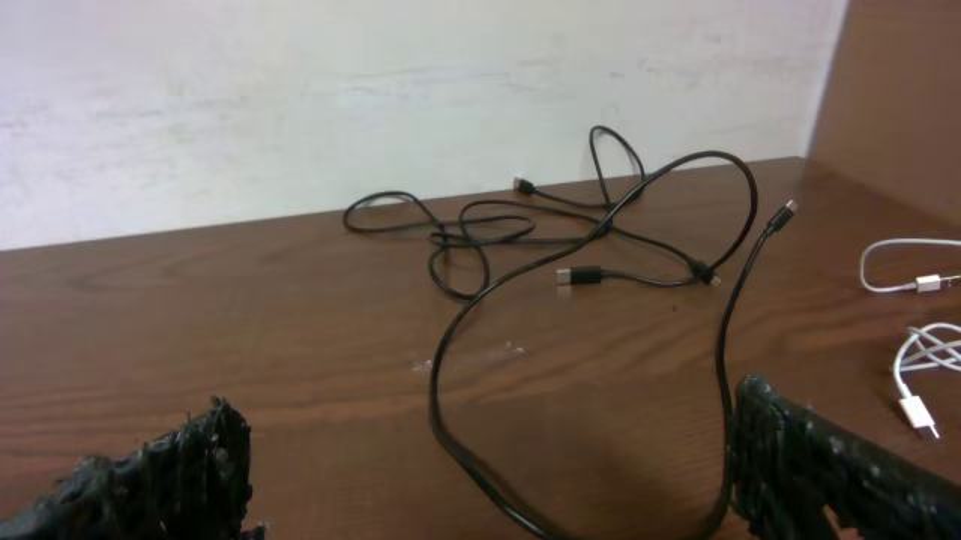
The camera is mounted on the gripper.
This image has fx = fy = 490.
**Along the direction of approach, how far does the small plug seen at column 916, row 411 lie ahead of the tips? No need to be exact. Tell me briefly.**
Around 15 centimetres to go.

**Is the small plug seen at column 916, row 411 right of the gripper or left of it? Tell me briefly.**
Right, I think.

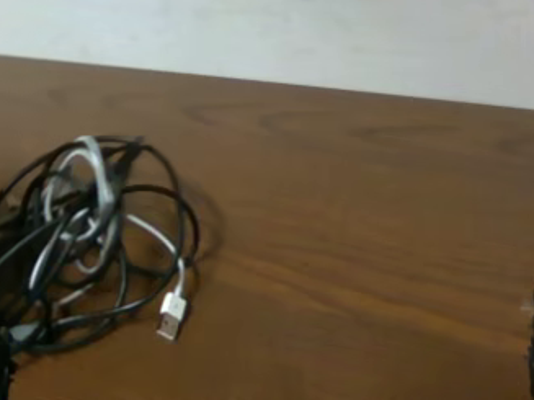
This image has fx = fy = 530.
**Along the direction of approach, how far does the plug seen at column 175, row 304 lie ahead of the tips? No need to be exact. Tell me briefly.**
Around 20 centimetres to go.

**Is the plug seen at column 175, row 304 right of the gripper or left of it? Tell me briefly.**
Left, I think.

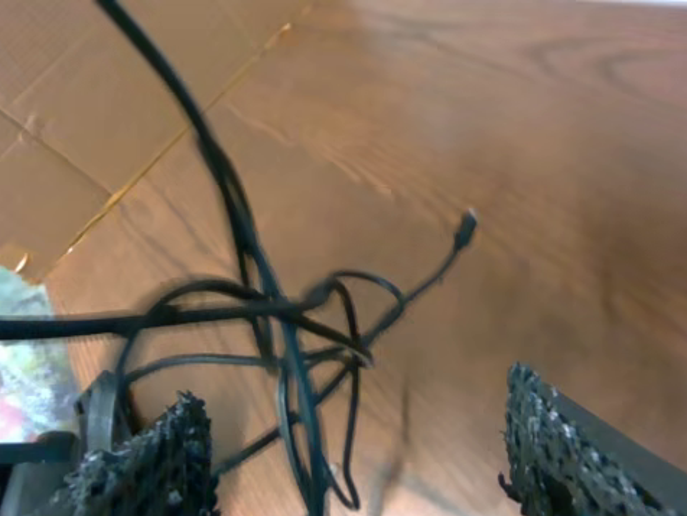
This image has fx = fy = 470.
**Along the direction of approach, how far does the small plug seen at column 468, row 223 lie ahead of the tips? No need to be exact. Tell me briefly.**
Around 37 centimetres to go.

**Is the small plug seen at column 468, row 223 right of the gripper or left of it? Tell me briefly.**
Right, I think.

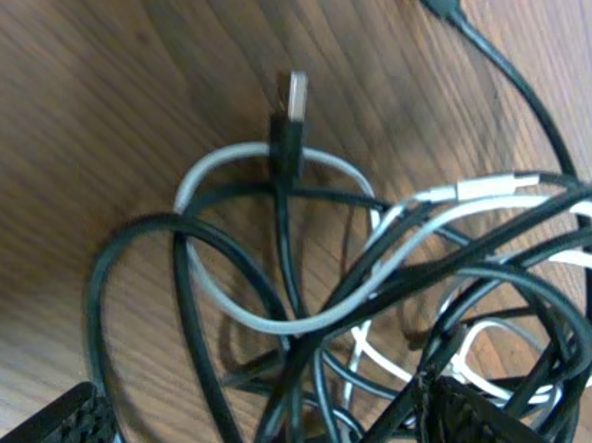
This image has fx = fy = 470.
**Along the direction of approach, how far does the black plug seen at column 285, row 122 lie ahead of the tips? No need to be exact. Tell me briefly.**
Around 8 centimetres to go.

